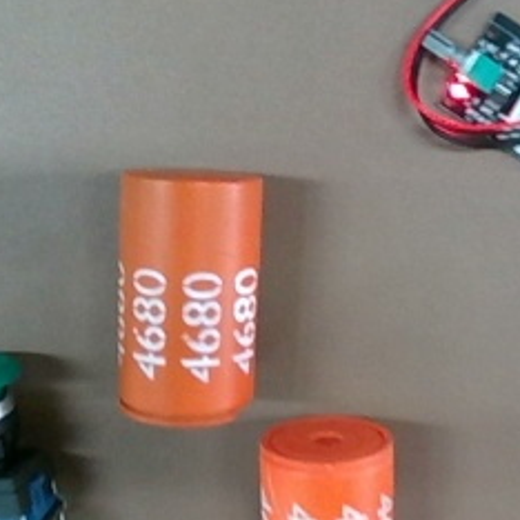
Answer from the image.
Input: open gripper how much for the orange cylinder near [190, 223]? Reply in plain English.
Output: 1.7 inches or so.
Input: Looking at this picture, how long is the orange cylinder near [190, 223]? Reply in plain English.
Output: Probably 3.2 inches.
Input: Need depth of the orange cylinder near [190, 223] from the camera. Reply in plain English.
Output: I'd say 10.4 inches.
